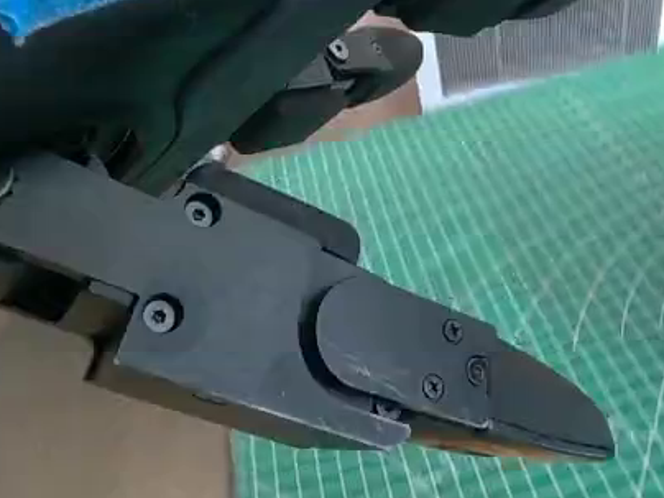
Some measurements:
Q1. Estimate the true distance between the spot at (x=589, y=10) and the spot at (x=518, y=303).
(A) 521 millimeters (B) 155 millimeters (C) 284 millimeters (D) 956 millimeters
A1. D

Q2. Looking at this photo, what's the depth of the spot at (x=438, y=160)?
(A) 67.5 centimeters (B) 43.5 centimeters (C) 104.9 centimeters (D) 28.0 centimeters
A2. B

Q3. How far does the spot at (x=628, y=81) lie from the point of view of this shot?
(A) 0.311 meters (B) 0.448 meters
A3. B

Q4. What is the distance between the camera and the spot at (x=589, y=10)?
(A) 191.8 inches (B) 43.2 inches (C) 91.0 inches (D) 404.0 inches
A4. B

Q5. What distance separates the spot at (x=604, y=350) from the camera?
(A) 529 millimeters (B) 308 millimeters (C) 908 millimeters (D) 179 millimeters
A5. B

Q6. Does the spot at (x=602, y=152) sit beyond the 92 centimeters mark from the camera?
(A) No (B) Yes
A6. A

